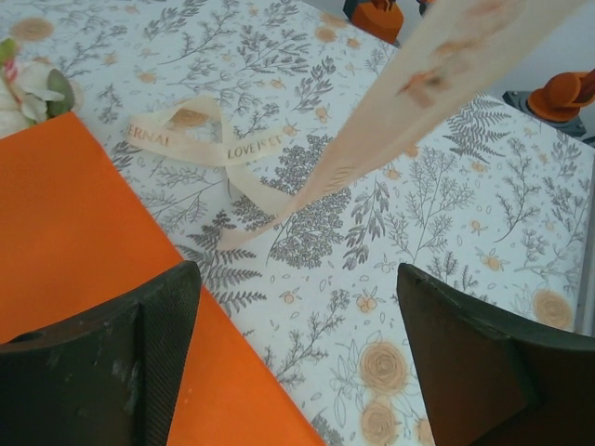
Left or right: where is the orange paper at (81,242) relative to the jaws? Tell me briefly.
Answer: Left, no doubt.
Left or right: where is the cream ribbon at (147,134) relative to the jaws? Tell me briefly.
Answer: Left, no doubt.
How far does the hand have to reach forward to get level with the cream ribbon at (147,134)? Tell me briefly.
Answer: 21.2 centimeters ahead.
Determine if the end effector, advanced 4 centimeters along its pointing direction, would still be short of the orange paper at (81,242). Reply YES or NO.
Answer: YES
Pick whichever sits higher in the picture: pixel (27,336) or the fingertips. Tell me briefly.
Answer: In the picture, the fingertips appear higher than pixel (27,336).
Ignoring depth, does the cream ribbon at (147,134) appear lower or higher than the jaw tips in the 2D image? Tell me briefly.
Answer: The cream ribbon at (147,134) is higher in the 2D image.
